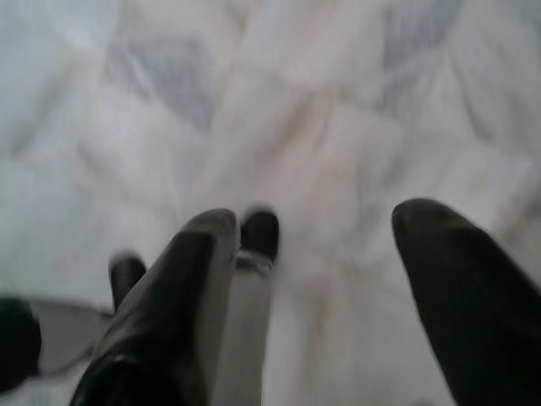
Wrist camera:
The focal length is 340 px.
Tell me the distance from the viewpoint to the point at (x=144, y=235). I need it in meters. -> I'd say 0.674 meters.
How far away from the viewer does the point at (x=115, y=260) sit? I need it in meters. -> Depth: 0.694 meters.
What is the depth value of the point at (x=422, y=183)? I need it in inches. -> About 24.9 inches.
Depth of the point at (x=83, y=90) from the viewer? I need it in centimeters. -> Approximately 67.4 centimeters.
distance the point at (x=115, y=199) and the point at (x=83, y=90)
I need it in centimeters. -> approx 22.2 centimeters
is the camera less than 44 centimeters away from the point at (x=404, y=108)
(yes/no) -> no
